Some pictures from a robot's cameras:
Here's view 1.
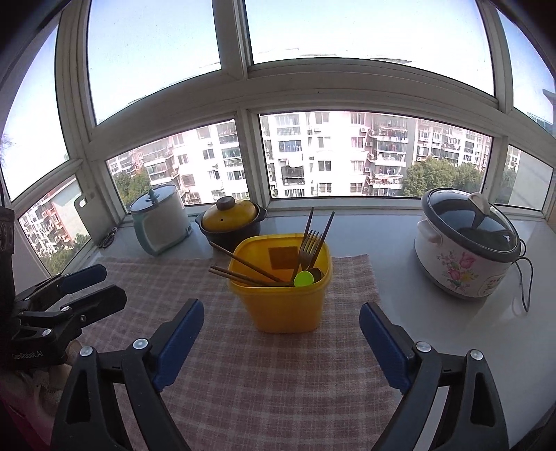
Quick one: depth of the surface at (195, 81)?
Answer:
42.7 cm
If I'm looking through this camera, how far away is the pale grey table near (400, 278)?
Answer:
41.2 cm
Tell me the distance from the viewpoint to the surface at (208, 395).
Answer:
26.8 cm
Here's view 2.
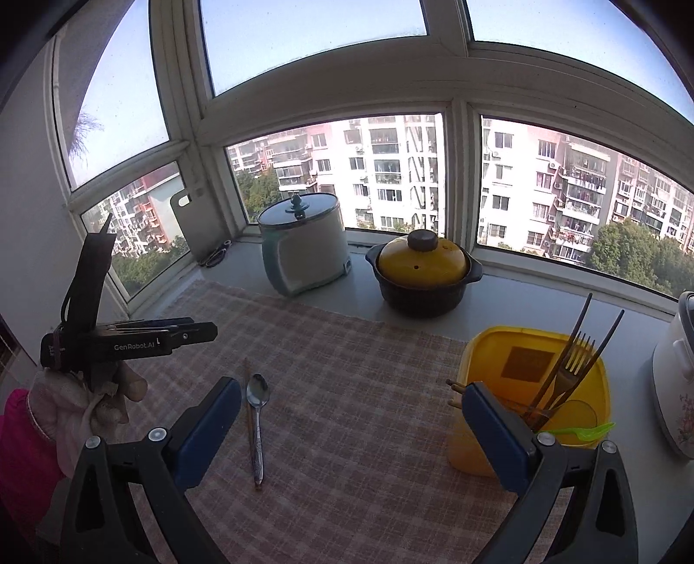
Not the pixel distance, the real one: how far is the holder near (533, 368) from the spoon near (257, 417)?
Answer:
34.9 cm
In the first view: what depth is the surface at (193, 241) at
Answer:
61.3 cm
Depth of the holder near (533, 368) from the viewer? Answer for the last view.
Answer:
22.5 cm
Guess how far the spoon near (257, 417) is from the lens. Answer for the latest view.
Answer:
33.2 cm
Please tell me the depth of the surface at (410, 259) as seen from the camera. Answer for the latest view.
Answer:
39.8 cm
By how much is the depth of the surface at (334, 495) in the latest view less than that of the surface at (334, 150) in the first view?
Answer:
33.8 cm
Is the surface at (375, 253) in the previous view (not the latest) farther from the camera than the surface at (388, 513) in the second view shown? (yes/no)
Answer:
yes
